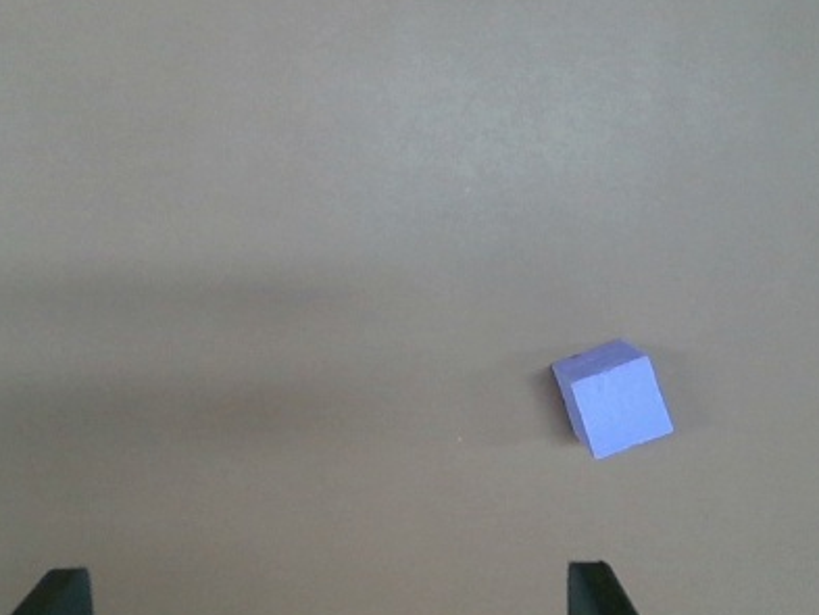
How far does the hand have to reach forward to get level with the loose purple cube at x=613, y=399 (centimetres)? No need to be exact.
39 centimetres

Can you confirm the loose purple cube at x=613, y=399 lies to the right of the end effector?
yes

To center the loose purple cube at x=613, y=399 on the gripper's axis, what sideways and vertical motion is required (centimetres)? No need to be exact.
right 17 centimetres / down 7 centimetres

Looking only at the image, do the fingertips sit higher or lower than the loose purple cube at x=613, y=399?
lower

